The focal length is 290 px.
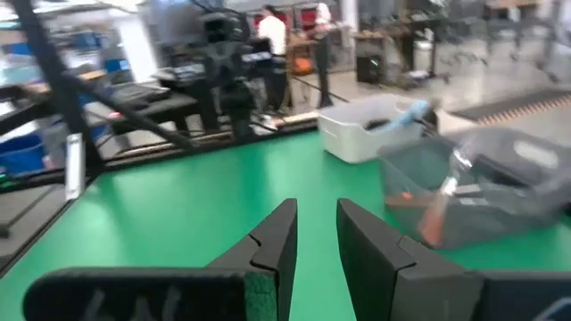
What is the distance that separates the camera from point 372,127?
69.6cm

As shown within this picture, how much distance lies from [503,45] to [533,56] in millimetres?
393

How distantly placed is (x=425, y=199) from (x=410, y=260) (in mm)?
271

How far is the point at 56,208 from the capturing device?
0.577 meters

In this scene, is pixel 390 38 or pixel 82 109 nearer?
pixel 82 109

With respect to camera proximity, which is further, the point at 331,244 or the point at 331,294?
the point at 331,244

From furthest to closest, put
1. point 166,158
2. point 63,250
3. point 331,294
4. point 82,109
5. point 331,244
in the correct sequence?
point 166,158 > point 82,109 > point 63,250 > point 331,244 > point 331,294

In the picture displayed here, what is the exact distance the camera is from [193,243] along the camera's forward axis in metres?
0.410

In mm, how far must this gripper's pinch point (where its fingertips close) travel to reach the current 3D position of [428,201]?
233

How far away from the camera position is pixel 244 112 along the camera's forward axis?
71.1cm

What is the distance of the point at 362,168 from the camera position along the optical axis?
1.817ft

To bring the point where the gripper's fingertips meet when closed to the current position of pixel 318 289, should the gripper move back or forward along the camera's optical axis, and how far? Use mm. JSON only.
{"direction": "forward", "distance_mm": 196}

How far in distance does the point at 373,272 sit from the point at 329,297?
0.819 ft

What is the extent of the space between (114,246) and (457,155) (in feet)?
1.733

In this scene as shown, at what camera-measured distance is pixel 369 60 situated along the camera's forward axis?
407.7 cm

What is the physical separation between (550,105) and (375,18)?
223.0cm

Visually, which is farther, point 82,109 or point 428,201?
point 82,109

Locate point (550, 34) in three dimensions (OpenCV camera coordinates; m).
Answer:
(3.250, -1.609, 3.620)

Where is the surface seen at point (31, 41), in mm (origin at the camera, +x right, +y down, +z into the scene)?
(-508, -235, 561)

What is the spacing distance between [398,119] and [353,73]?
12.667 ft

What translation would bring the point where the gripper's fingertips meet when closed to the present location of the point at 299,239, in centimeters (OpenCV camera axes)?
(-0.1, 8.4, 27.8)

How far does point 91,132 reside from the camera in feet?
2.104

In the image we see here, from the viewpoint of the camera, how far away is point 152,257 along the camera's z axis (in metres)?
0.395

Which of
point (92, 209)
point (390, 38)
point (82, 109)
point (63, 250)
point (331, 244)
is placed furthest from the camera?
point (390, 38)

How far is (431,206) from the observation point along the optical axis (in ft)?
0.983

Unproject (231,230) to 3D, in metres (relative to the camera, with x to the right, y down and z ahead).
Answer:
(-0.089, 0.100, 0.426)

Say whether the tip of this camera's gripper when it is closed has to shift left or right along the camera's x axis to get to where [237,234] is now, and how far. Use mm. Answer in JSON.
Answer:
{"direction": "left", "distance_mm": 88}
